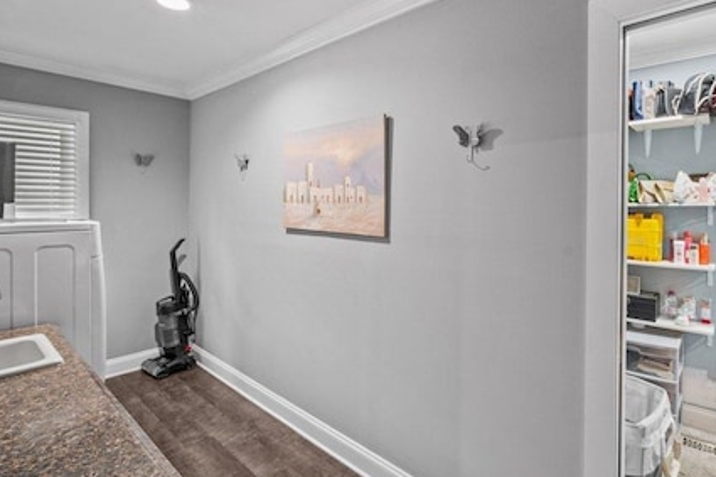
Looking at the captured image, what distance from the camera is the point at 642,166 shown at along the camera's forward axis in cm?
272

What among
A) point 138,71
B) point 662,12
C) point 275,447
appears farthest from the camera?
point 138,71

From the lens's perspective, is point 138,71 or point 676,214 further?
point 138,71

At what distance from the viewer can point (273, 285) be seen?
3.06 metres

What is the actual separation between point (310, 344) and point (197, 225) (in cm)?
185

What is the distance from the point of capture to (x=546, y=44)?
1415mm

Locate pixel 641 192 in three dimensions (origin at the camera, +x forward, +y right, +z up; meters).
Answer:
(2.62, 1.99, 0.32)

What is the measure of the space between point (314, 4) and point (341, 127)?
65 centimetres

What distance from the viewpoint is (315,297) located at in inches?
105

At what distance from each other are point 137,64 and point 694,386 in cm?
465

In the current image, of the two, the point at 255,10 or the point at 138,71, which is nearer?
the point at 255,10

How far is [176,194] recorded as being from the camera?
405 centimetres

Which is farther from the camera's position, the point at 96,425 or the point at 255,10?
the point at 255,10

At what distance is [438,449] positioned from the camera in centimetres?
195

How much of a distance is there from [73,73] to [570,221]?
12.3 ft

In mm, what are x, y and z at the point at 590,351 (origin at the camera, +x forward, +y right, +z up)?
(1354, 806, -386)

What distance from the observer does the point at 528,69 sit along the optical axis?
4.86 ft

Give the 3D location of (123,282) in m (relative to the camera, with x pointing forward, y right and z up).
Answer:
(3.87, -1.87, -0.33)

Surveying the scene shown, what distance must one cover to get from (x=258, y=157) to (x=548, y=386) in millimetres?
2442

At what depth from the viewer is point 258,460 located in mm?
2544

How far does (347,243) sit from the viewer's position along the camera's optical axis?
7.90 feet

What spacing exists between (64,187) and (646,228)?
4.31 m

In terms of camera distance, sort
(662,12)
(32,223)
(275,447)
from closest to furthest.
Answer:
(662,12), (32,223), (275,447)
